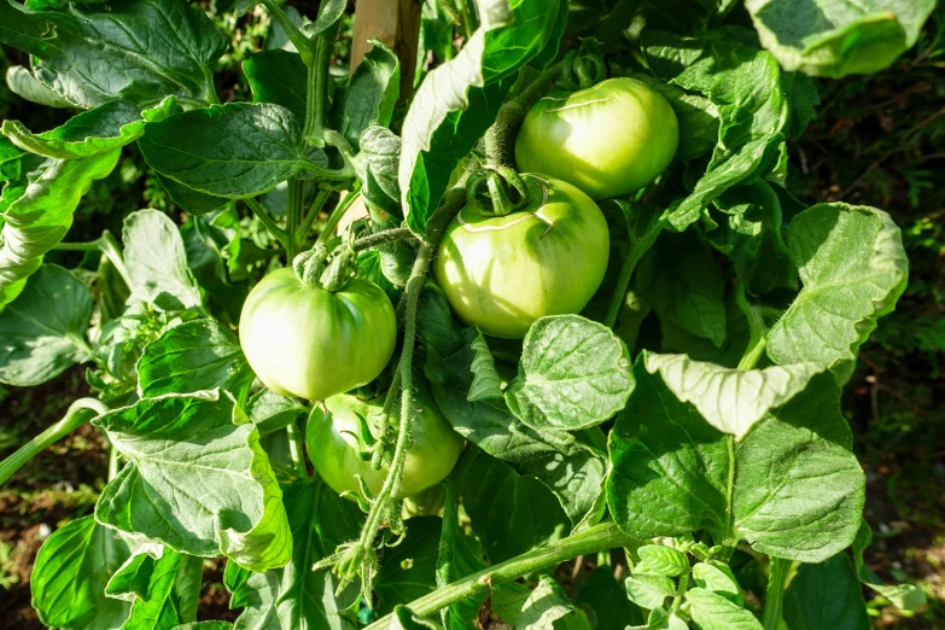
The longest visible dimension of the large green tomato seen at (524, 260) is 7.3 cm.
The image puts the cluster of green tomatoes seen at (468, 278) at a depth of 40.9 cm.
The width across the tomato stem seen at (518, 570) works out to 0.8 cm.
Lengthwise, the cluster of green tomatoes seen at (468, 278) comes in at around 20.6 cm.
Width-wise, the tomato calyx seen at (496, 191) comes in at 2.7 cm.
